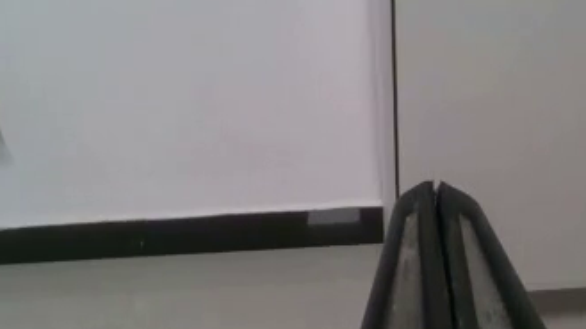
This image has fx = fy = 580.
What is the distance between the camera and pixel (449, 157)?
Around 56 centimeters
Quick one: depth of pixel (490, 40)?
Around 49 centimeters
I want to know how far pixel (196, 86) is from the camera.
Around 82 centimeters
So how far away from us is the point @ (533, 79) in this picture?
Around 51 centimeters
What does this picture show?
A blurry view of large pale panels with a dark band beneath the left one, and a dark two-fingered gripper reaching in at the lower right.
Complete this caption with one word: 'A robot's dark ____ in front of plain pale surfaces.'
gripper
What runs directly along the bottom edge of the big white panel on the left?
a black strip
